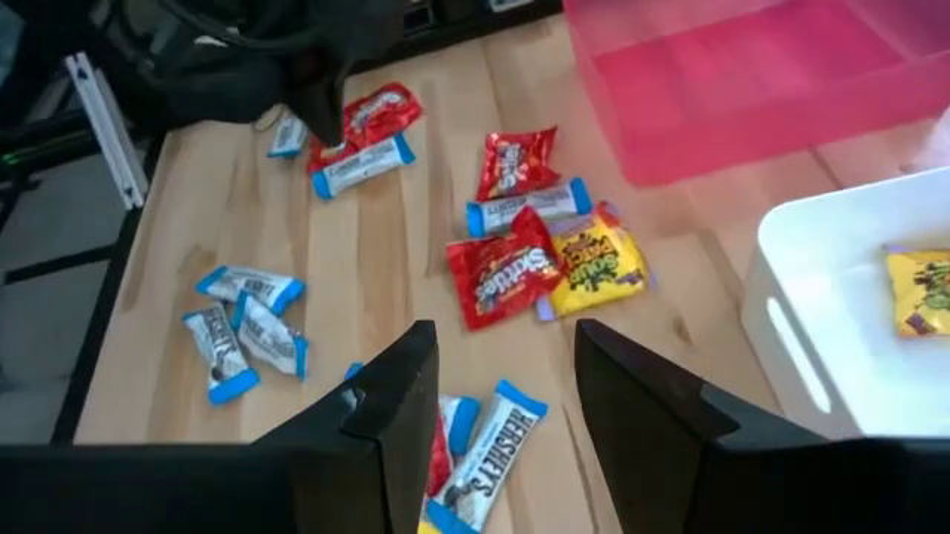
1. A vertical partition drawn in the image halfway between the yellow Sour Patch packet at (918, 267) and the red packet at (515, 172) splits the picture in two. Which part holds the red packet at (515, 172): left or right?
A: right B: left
B: left
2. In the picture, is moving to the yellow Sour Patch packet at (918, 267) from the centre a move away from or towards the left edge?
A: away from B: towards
A: away from
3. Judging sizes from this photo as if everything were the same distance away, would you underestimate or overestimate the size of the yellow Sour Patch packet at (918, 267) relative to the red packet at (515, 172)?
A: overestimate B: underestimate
A: overestimate
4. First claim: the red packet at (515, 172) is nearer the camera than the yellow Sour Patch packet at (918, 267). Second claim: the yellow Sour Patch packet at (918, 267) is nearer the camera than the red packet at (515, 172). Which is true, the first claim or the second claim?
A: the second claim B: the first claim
A: the second claim
